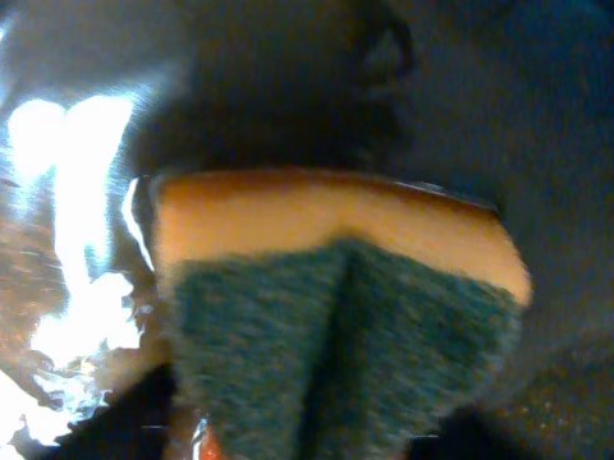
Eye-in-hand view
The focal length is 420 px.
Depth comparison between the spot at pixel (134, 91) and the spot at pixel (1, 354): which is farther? The spot at pixel (1, 354)
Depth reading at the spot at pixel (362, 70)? Approx. 6.3 centimeters
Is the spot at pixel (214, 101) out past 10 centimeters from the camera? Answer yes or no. No
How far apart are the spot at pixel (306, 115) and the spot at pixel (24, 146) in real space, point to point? Approx. 4.6 centimeters
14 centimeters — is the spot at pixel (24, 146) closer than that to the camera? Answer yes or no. Yes
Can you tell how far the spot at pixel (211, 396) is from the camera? Approx. 6.2 centimeters
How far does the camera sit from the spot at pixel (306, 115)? Approx. 6.5 centimeters
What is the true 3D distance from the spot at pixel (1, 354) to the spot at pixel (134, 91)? Approx. 6.3 centimeters
